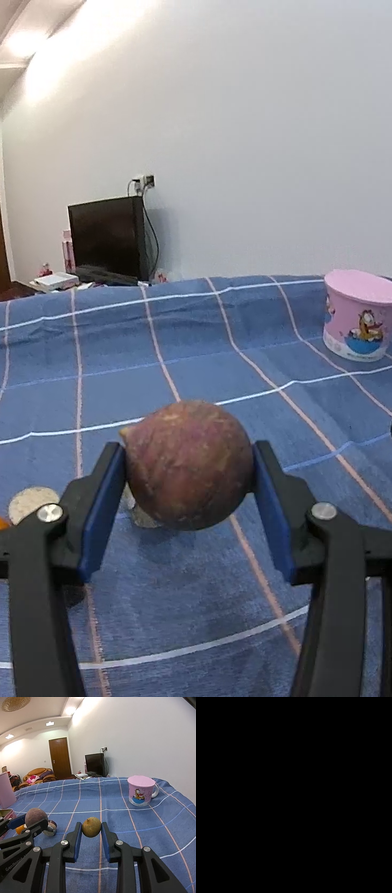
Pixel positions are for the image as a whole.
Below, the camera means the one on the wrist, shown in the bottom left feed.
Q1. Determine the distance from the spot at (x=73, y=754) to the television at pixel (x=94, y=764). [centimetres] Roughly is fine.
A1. approximately 227 cm

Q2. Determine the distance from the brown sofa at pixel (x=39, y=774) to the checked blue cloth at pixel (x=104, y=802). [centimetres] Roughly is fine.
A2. approximately 389 cm

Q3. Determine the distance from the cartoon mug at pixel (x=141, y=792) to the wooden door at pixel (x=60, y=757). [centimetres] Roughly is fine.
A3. approximately 445 cm

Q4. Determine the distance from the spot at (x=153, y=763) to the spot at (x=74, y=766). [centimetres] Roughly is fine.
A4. approximately 368 cm

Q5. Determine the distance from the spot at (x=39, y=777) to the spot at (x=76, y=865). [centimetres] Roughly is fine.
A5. approximately 367 cm

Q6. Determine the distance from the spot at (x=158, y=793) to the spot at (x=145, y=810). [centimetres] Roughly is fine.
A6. approximately 11 cm

